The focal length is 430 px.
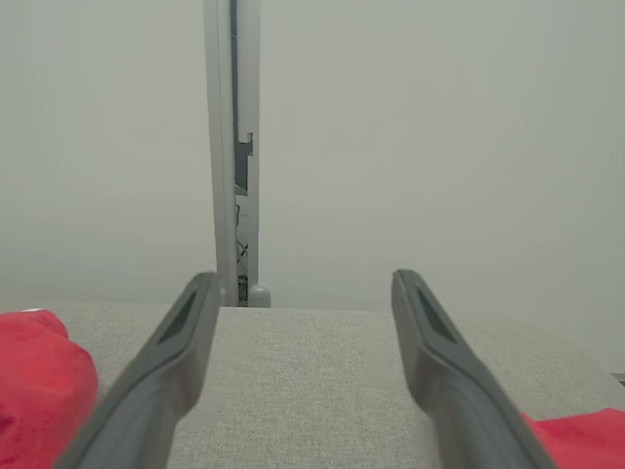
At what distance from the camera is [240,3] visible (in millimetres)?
602

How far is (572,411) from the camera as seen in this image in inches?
12.83

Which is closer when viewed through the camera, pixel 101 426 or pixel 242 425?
pixel 101 426

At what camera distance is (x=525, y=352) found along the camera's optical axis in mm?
393

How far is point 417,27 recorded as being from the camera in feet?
1.988

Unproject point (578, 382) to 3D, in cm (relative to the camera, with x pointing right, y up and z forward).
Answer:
(22.4, -12.5, 36.0)

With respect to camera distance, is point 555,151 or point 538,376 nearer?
point 538,376

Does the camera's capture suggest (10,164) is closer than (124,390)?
No

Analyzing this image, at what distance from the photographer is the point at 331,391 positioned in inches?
12.62

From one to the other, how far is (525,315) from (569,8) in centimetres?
47.6

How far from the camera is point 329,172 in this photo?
2.198 ft

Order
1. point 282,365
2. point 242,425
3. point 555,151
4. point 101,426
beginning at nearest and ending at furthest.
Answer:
1. point 101,426
2. point 242,425
3. point 282,365
4. point 555,151

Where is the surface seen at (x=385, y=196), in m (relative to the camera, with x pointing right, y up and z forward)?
(0.115, 0.060, 0.681)

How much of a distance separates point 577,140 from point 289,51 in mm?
450

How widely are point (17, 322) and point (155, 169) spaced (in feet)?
1.418

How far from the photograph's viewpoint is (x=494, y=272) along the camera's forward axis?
2.362 feet

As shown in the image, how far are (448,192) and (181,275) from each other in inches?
17.76

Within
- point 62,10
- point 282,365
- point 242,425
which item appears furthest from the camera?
point 62,10

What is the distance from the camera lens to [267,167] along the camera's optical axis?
2.190 ft

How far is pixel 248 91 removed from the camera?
634 mm

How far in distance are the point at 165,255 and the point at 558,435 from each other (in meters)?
0.585

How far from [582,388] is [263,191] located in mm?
486

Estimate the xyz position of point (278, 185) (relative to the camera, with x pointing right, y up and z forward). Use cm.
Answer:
(-5.4, 7.8, 67.6)
